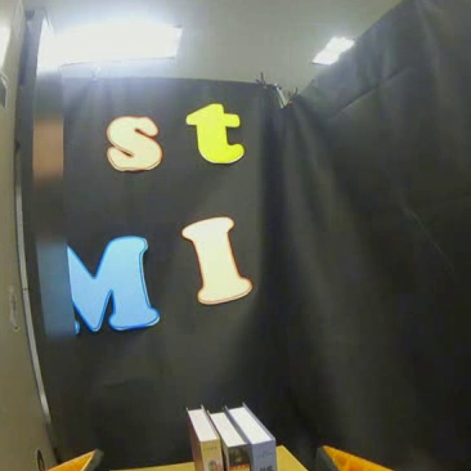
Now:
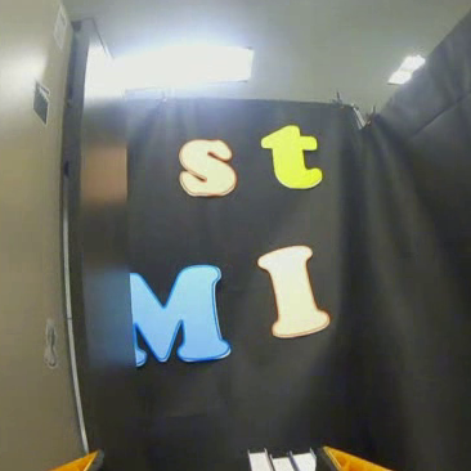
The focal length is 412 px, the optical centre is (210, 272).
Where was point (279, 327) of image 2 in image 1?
[204, 294]
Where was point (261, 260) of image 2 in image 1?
[186, 231]
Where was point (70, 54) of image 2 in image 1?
[23, 42]
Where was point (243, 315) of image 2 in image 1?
[170, 284]
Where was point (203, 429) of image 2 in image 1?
[139, 393]
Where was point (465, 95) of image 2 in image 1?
[383, 82]
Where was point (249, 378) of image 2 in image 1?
[178, 343]
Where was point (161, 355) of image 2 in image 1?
[94, 325]
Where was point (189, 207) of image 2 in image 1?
[117, 181]
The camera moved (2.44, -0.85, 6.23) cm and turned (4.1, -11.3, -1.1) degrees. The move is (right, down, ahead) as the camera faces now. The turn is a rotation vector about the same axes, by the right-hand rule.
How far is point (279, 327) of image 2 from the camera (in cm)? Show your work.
Match in image 1: (204, 294)
Lens distortion: too large to triangulate
Depth by eye ≈ 109.7 cm
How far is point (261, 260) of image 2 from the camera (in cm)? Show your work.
Match in image 1: (186, 231)
Lens distortion: too large to triangulate
Depth by eye ≈ 116.6 cm
